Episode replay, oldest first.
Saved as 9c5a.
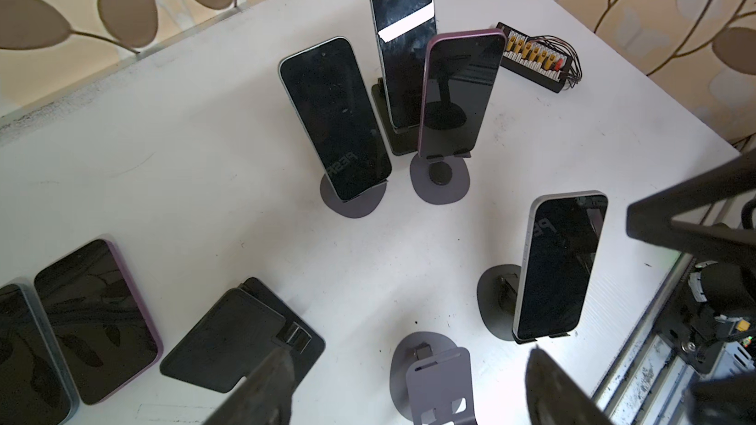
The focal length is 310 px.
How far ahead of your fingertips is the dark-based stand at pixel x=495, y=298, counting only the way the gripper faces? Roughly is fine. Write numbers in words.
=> twenty-two centimetres
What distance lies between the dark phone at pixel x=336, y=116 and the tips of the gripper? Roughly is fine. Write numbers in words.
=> twenty-five centimetres
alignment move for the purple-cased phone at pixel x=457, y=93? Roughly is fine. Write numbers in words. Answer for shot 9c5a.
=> right by five centimetres, then up by three centimetres
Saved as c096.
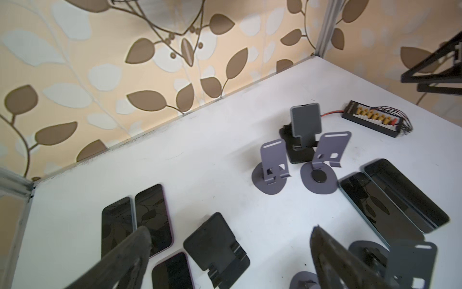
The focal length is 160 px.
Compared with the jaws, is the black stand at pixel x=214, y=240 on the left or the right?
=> left
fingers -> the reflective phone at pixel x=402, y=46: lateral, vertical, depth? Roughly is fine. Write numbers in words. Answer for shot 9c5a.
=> left by one centimetre, then up by seven centimetres, then forward by thirty-two centimetres
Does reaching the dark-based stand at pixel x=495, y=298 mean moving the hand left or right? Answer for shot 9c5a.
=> right
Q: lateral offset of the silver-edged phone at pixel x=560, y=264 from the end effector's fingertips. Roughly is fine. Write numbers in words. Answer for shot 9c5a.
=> right by fourteen centimetres
